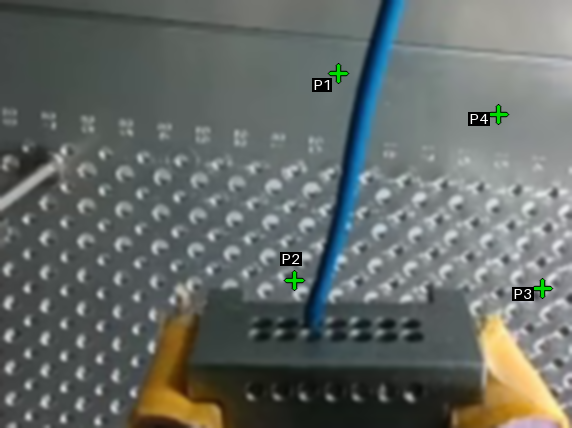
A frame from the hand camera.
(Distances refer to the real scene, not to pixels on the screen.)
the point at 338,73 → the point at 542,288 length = 166 mm.
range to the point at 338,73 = 430 mm.
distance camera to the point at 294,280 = 464 mm.
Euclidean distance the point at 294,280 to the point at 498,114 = 143 mm.
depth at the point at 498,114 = 433 mm.
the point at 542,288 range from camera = 459 mm.
